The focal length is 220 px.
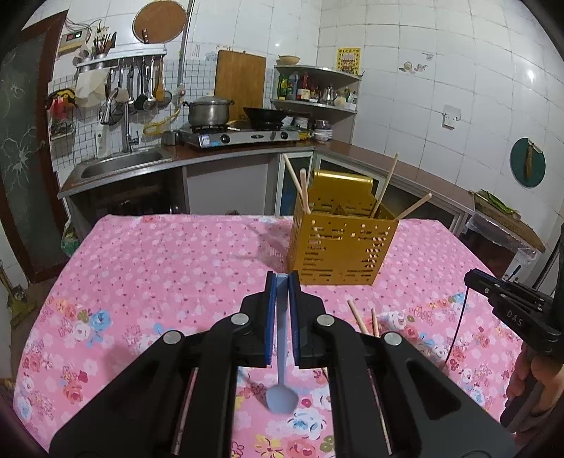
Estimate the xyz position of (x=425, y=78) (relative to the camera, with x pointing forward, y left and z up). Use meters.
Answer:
(1.099, -1.089, 1.112)

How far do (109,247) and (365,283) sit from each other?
49.6 centimetres

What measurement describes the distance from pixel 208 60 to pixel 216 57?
0.214ft

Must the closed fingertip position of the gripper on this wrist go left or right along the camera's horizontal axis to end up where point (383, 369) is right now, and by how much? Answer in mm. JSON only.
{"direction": "right", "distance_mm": 32}

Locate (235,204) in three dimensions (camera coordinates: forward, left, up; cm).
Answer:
(129.0, 27.6, 12.4)

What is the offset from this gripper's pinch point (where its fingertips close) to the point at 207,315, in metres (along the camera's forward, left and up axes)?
(0.136, 0.100, -0.089)

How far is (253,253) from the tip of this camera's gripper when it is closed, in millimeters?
272

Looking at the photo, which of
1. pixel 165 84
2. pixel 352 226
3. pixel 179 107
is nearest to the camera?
pixel 352 226

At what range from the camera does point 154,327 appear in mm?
228

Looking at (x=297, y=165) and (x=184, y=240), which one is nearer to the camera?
(x=184, y=240)

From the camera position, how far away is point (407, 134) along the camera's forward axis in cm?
140.2

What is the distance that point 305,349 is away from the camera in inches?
2.51

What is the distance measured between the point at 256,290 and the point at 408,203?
1.119 m

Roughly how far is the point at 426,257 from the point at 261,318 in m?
0.516

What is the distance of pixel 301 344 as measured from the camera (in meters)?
0.066

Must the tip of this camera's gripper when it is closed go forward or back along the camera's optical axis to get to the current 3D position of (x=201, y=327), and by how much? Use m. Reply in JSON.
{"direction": "forward", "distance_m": 0.117}

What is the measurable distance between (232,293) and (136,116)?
52.35 inches

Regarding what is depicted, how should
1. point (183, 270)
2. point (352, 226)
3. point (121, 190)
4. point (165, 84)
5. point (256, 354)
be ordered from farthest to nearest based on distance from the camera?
point (165, 84) > point (121, 190) > point (183, 270) > point (352, 226) > point (256, 354)

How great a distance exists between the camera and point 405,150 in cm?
146.1

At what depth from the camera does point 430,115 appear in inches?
47.18

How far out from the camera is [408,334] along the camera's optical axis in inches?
10.35

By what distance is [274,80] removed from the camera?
1580mm

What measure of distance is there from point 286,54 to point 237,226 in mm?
1845

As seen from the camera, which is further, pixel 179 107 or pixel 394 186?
pixel 179 107

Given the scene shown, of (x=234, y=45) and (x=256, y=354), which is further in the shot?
(x=234, y=45)

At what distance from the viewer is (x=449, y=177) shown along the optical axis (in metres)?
1.244

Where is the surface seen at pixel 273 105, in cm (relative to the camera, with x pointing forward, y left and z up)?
(170.4, 7.1, 103.8)
